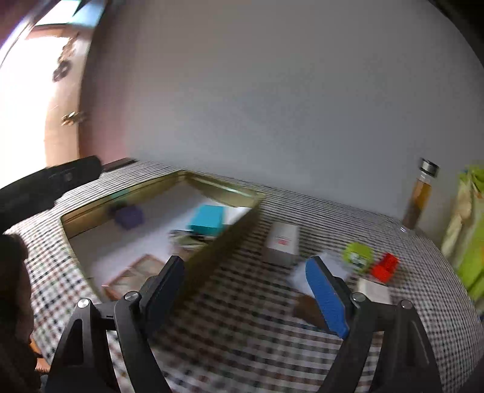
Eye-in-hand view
Prompt: Let me know the depth of the white box at [282, 241].
A: 25.3 centimeters
B: 13.3 centimeters
Response: A

Prompt: Using depth, how far is the tablecloth at [242, 332] from the white box at [282, 241]?
A: 13.9 centimeters
B: 51.5 centimeters
C: 26.7 centimeters
Response: A

Prompt: Determine whether the white box at [282, 241] is narrower than 2 centimeters.
A: No
B: Yes
Response: A

